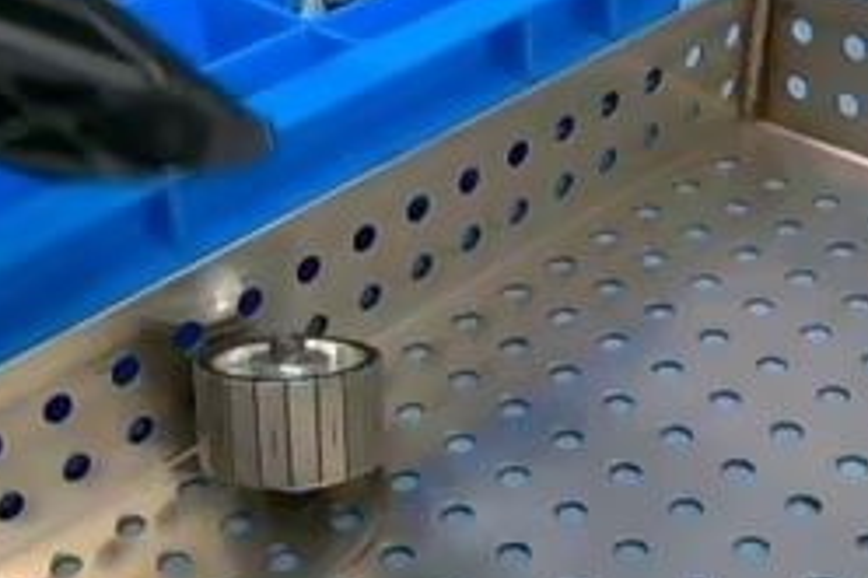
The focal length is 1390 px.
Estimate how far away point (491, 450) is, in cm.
27.6
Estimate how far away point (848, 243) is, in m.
0.315
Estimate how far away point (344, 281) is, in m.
0.294
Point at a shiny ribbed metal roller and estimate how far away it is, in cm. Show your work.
Position in the image: (288, 408)
Edges: (197, 415), (383, 415)
Size in pixels = 383 - 197 = 186 px
Real size ≈ 3.6 cm
Distance from the camera = focal length * real size / size in pixels = 1390 * 3.6 / 186 = 26.9 cm
